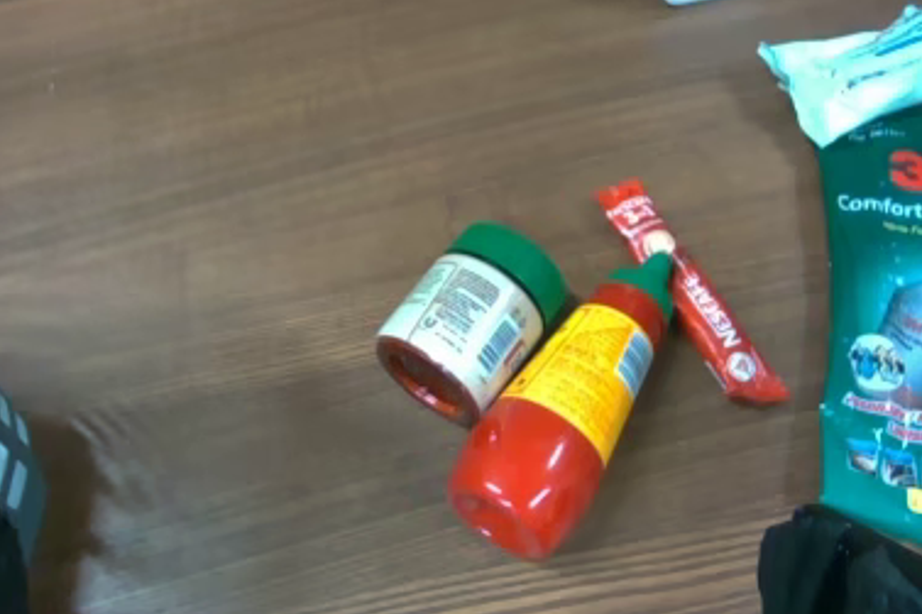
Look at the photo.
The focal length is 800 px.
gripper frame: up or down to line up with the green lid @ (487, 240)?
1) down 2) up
1)
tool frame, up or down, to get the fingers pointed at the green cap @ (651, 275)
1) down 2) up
1)
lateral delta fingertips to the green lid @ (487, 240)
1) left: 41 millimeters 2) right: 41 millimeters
2)
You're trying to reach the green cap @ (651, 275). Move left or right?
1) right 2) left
1)
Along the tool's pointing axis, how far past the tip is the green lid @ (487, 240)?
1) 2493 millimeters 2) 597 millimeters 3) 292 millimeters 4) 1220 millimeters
3)
